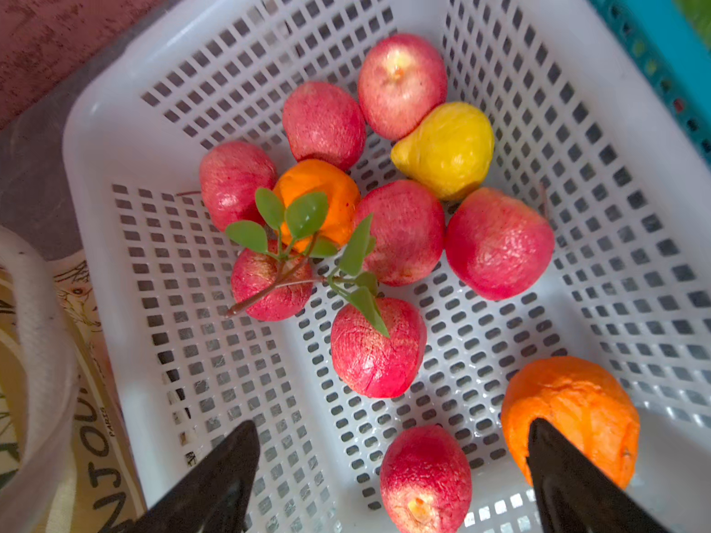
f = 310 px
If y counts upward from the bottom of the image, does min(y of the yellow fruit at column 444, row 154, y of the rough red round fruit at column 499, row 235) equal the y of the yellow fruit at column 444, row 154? No.
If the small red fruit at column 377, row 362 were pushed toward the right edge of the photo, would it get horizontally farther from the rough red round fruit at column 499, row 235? No.
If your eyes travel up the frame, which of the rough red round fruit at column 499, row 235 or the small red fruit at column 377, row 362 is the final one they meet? The rough red round fruit.
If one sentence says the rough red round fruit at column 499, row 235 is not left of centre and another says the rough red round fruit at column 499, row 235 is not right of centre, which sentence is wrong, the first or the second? The second.
